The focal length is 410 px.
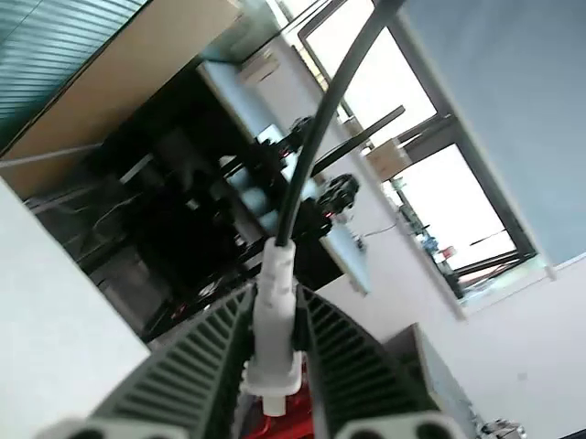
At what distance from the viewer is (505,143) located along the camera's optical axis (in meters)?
1.971

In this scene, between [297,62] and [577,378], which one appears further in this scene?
[577,378]

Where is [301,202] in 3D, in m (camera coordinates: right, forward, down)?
(0.028, 1.355, -0.059)

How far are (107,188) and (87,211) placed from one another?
0.215 meters

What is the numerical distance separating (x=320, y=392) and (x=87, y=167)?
6.729 feet

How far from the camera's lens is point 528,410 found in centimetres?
254.1

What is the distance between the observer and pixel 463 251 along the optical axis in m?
2.383

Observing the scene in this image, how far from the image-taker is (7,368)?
0.403 m

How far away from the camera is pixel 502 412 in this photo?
101.04 inches

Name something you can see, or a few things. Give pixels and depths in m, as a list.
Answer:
- white plug (272,339): 0.116 m

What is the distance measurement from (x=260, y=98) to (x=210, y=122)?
32.9 cm

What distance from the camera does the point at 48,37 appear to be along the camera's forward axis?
841mm

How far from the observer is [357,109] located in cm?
225.5

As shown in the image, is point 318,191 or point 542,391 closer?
point 318,191

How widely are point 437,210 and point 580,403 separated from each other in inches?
58.94

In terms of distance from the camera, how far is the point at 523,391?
2.510m

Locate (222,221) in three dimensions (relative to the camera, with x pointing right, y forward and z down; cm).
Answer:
(-31.0, 182.0, 0.6)

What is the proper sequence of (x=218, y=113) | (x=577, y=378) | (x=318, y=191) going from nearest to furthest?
(x=318, y=191) < (x=218, y=113) < (x=577, y=378)
